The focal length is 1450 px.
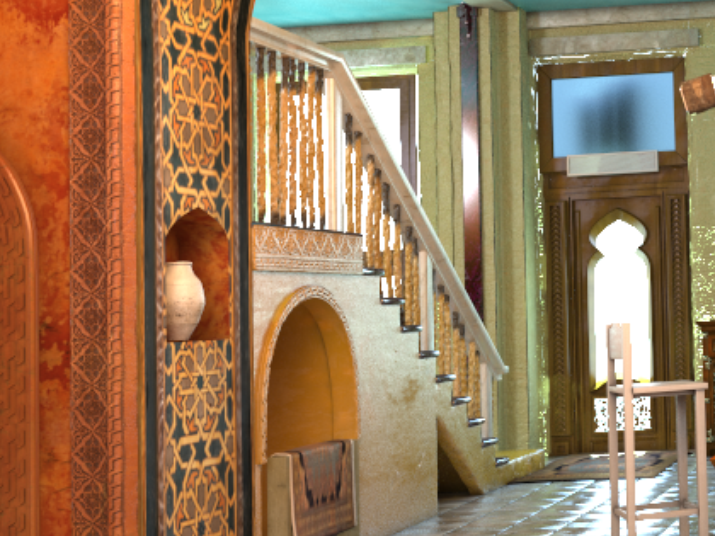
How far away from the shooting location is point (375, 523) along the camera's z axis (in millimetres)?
9840

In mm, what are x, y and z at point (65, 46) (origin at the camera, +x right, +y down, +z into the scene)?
(-1277, -1027, 7467)

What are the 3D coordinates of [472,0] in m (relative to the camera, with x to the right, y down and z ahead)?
(1.01, -2.51, 13.99)

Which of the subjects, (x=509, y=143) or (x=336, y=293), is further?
(x=509, y=143)

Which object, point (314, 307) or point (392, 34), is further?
point (392, 34)

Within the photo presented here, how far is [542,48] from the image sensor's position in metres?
14.6

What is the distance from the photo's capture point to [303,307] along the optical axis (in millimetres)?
9376

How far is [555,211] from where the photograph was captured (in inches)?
579

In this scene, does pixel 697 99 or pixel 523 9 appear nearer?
pixel 697 99

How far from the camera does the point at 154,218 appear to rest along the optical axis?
24.5 feet

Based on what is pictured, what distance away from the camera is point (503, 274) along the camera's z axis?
14.4 metres

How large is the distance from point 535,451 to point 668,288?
2.16 m

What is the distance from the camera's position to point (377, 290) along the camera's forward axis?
32.8ft

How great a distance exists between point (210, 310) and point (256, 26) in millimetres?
1591

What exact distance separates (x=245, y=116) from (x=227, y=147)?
0.28 metres

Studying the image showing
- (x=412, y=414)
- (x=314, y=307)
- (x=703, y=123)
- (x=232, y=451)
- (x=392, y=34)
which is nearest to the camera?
(x=232, y=451)

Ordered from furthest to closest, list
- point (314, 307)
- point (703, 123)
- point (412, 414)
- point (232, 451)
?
point (703, 123) → point (412, 414) → point (314, 307) → point (232, 451)

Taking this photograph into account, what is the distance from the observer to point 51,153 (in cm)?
747

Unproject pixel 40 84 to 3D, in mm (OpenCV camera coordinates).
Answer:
(-1384, -855, 7506)

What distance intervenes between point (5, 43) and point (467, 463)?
533 cm

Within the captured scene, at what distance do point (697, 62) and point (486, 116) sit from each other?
210 centimetres

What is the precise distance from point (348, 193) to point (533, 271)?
5.06 metres

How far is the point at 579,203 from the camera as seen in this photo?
48.3 ft
